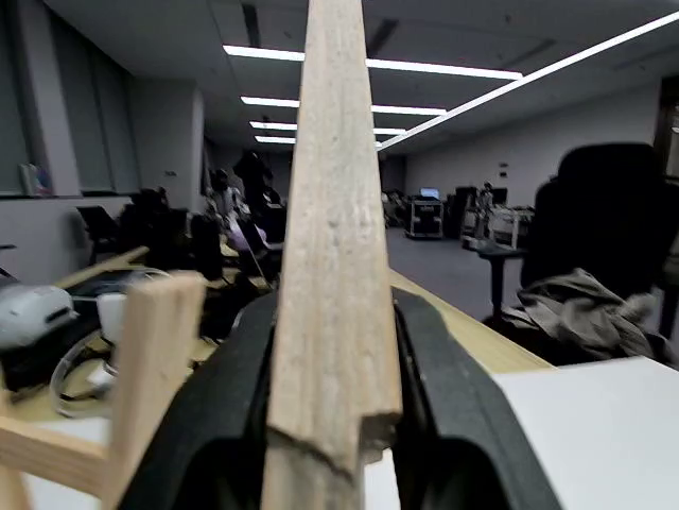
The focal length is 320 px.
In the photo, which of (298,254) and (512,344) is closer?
(298,254)

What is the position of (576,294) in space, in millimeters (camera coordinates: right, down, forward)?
(939, 87, 1274)

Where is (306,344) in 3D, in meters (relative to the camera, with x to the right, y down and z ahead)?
(-0.007, 0.015, 0.067)

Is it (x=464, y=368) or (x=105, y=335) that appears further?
(x=105, y=335)

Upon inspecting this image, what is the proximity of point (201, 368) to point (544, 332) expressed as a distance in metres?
1.379

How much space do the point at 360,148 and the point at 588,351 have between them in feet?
4.195

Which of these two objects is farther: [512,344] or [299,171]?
[512,344]

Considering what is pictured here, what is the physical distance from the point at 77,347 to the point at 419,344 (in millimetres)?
721

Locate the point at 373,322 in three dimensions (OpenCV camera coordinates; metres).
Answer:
(0.007, 0.011, 0.068)

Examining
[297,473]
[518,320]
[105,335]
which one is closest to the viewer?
[297,473]

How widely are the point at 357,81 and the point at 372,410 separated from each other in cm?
9.6

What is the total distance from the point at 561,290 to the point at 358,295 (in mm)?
1549

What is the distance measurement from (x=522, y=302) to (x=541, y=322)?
0.615ft

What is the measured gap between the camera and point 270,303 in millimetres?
79

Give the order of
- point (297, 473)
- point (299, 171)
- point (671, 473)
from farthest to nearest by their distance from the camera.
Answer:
1. point (671, 473)
2. point (299, 171)
3. point (297, 473)

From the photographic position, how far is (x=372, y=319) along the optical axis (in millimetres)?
69

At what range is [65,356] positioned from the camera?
54.9cm

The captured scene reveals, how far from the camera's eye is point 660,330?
1.050 metres

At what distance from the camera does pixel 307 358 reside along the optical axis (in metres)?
0.066

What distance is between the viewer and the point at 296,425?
0.061 meters

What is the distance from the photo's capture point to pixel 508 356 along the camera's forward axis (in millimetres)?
584

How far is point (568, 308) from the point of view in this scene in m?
1.184

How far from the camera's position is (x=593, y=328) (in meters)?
1.082
